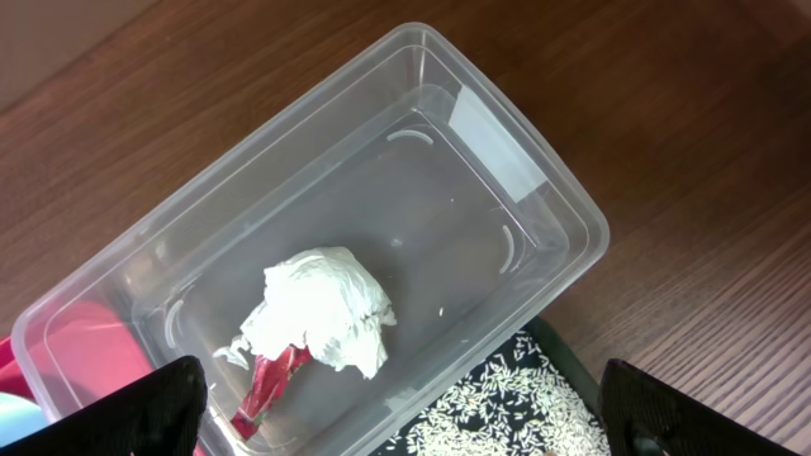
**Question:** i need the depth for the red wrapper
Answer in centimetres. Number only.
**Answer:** 30

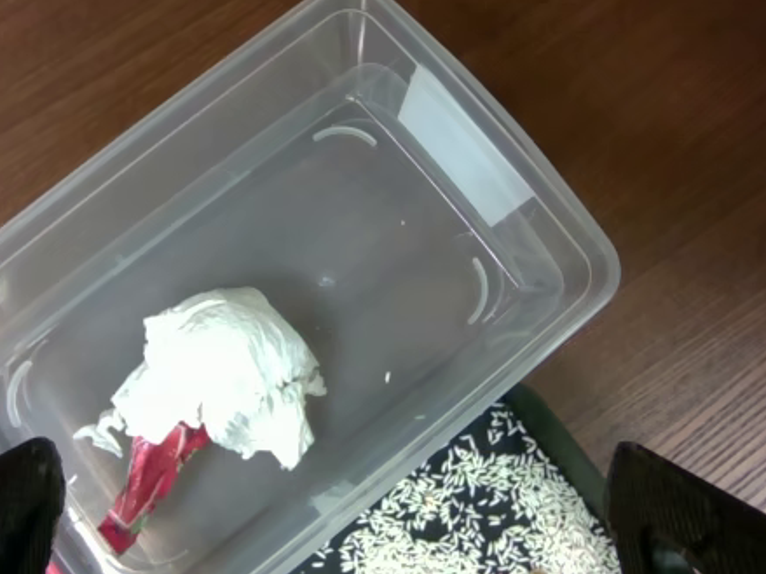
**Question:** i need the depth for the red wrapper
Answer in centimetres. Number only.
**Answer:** 30

